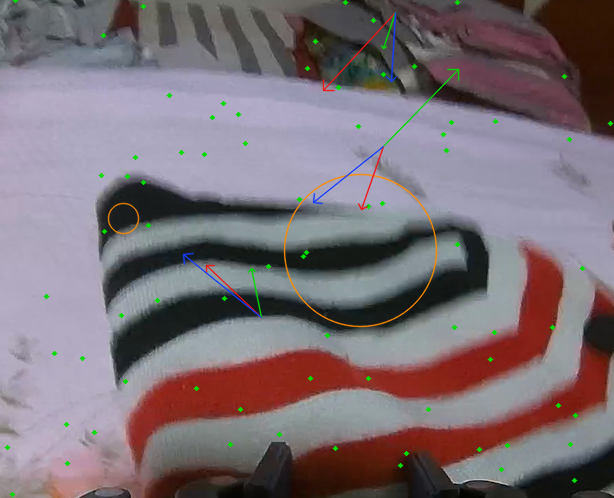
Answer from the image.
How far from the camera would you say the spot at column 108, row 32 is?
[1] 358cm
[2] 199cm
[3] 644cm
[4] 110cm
4
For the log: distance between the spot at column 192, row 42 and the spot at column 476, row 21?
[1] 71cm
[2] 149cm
1
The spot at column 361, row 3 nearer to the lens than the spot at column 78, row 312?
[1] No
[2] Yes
1
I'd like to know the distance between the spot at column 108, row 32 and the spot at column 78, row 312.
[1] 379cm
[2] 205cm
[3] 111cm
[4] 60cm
3
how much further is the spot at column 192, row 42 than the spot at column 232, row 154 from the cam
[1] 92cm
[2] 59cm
1
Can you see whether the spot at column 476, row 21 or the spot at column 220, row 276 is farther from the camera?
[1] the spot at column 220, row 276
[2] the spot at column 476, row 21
2
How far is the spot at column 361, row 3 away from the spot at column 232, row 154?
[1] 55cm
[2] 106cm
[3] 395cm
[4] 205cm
2
